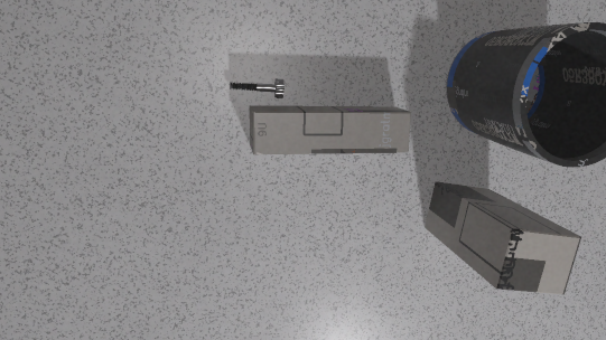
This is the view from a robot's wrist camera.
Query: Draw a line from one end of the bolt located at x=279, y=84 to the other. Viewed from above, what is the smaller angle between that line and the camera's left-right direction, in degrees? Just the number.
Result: 3
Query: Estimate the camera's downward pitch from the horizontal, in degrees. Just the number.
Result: 74
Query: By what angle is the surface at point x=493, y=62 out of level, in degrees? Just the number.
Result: 89
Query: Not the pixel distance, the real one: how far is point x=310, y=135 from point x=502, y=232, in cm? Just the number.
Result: 12
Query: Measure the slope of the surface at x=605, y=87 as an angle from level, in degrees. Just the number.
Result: 89
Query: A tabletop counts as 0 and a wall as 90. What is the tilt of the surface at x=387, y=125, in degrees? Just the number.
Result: 0
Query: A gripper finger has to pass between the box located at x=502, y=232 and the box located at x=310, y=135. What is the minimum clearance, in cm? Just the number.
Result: 4
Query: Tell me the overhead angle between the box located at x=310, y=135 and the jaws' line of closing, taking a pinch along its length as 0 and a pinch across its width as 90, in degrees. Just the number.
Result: 2
